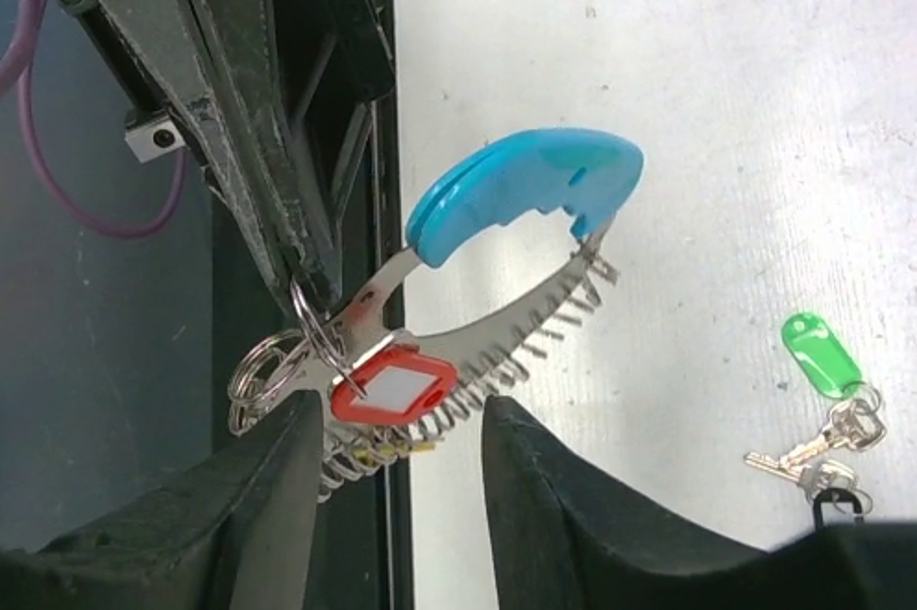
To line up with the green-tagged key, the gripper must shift right.
